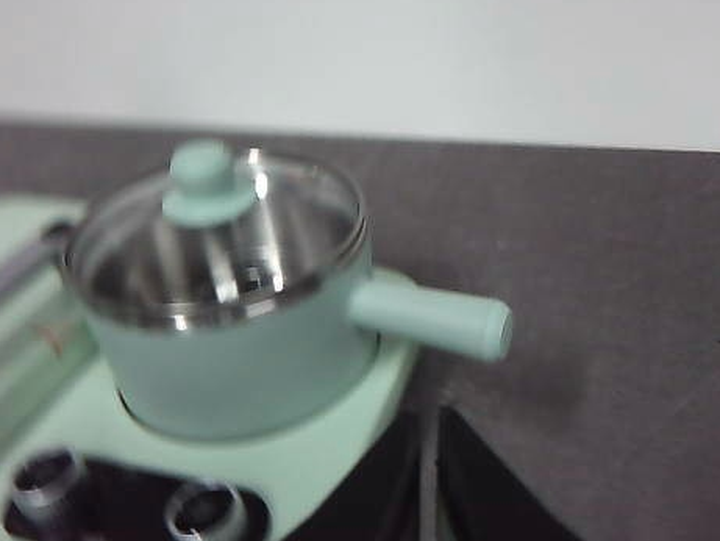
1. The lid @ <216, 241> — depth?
About 36.6 centimeters
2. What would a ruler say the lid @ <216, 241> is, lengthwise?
About 14.6 centimeters
